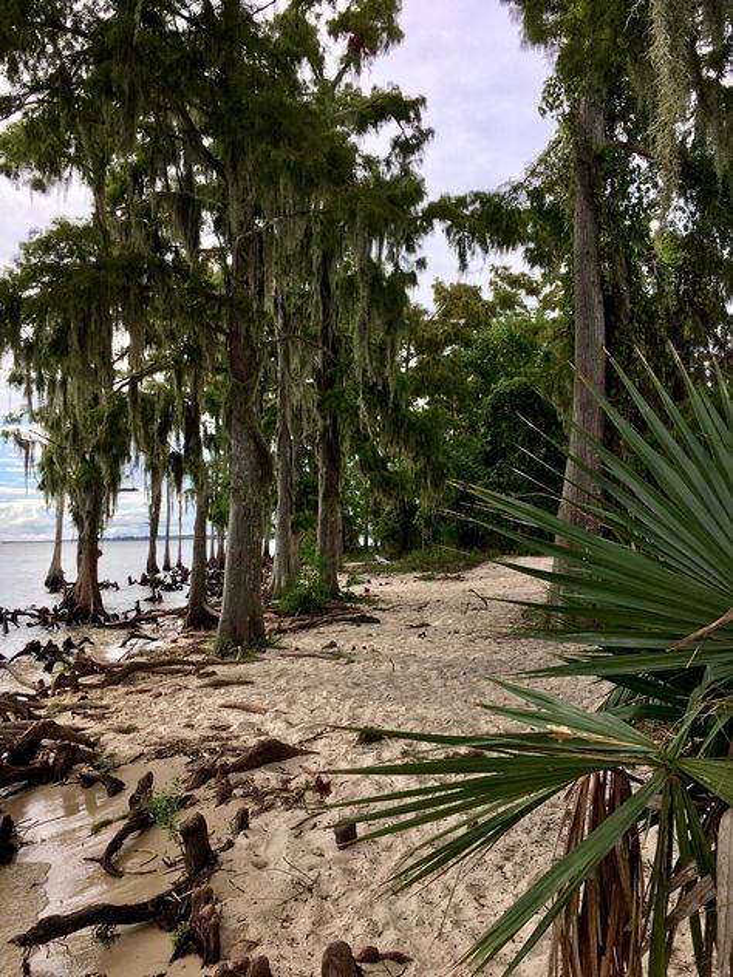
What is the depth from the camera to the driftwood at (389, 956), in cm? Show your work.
Edge pixels: (355, 956), (411, 957)
True size across the line of sight ≈ 22.8 cm
Size in pixels = √((411 - 355)² + (957 - 956)²) = 56 px
Focal length ≈ 650 px
Distance = focal length × true size / size in pixels = 650 × 22.8 / 56 = 264.6 cm
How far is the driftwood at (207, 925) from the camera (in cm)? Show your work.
Edge pixels: (206, 885), (205, 965)
True size across the line of sight ≈ 35.4 cm
Size in pixels = √((206 - 205)² + (965 - 885)²) = 80 px
Distance = focal length × true size / size in pixels = 650 × 35.4 / 80 = 287.6 cm
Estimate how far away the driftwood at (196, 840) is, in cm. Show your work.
Edge pixels: (188, 816), (201, 872)
True size across the line of sight ≈ 30.1 cm
Size in pixels = √((201 - 188)² + (872 - 816)²) = 57 px
Distance = focal length × true size / size in pixels = 650 × 30.1 / 57 = 343.2 cm
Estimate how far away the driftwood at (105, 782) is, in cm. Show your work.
Edge pixels: (78, 774), (124, 788)
True size across the line of sight ≈ 37.4 cm
Size in pixels = √((124 - 78)² + (788 - 774)²) = 48 px
Distance = focal length × true size / size in pixels = 650 × 37.4 / 48 = 506.5 cm
